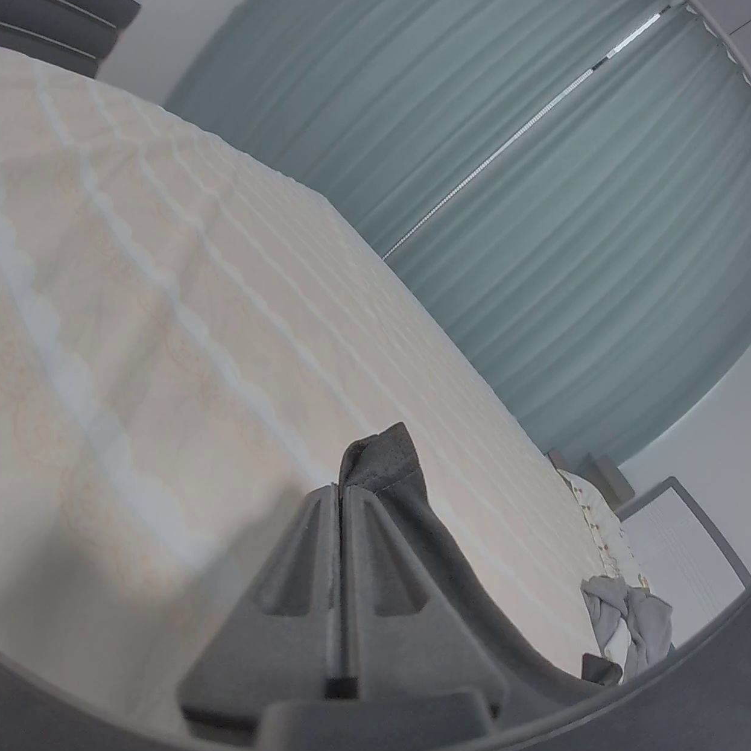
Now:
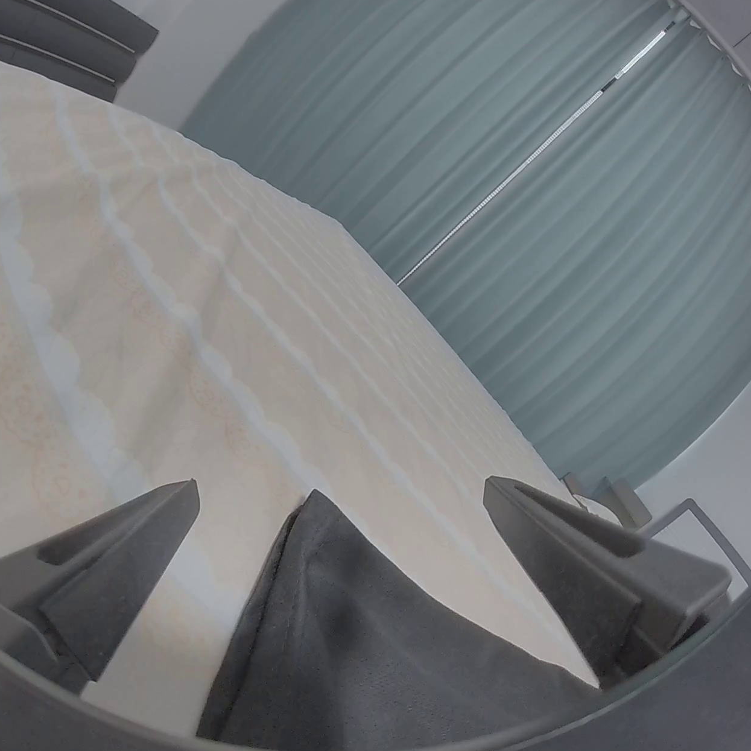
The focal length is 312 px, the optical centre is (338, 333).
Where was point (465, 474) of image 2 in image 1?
[445, 442]
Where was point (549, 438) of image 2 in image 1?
[533, 413]
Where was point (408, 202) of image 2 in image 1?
[394, 177]
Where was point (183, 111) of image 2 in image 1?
[167, 86]
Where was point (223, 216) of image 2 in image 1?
[203, 187]
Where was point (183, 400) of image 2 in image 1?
[160, 357]
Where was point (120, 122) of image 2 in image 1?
[100, 97]
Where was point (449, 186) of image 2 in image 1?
[436, 162]
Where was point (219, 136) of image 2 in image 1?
[203, 111]
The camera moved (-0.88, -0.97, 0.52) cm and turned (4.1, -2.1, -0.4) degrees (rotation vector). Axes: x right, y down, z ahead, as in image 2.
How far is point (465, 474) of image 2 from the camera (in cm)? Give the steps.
In image 1: (445, 442)
Lens distortion: too large to triangulate
Depth ≈ 31.9 cm
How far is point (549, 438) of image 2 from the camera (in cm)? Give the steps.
In image 1: (533, 413)
Lens distortion: too large to triangulate
Depth ≈ 126.5 cm
